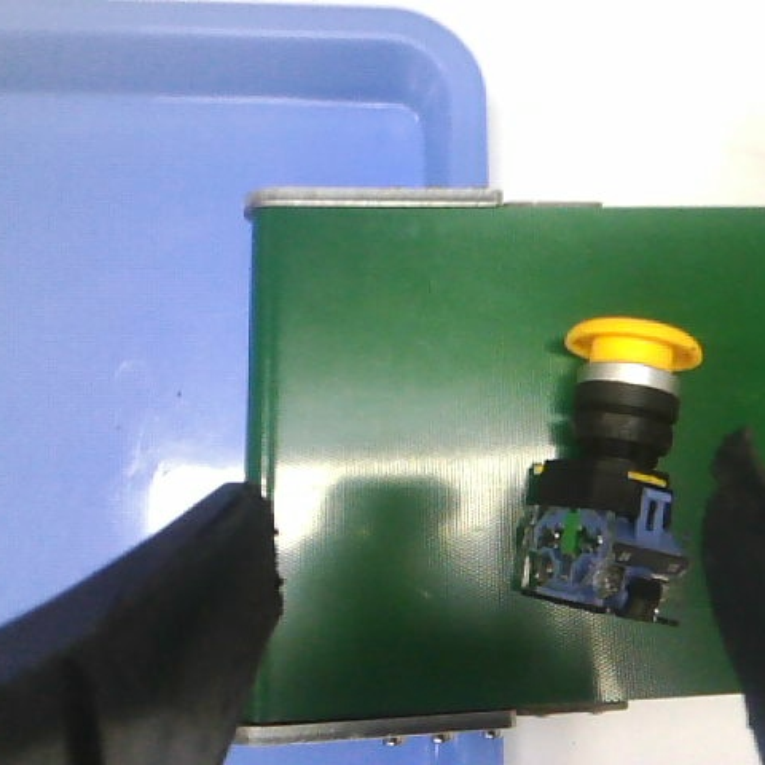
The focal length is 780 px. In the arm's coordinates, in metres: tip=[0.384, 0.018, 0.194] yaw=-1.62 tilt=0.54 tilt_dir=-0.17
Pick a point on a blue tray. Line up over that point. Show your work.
Blue tray: pixel (134, 118)
Going straight down, the gripper lands at: (450, 534)
Offset right in the image ≈ -0.120 m
Offset up in the image ≈ 0.144 m
Image right, in the arm's axes = (cos(yaw), sin(yaw)) = (cos(-1.62), sin(-1.62)) = (-0.049, -0.999)
Image up, in the arm's axes = (-sin(yaw), cos(yaw)) = (0.999, -0.049)
Move = offset right × image right + offset up × image up = -0.120 × (-0.049, -0.999) + 0.144 × (0.999, -0.049) = (0.150, 0.113) m
Target = tip + move = (0.384, 0.018) + (0.150, 0.113) = (0.534, 0.131) m
Length of the move = √(0.150² + 0.113²) = 0.188 m
Lined up already (within 0.02 m)? 0.188 ≥ 0.02, so no
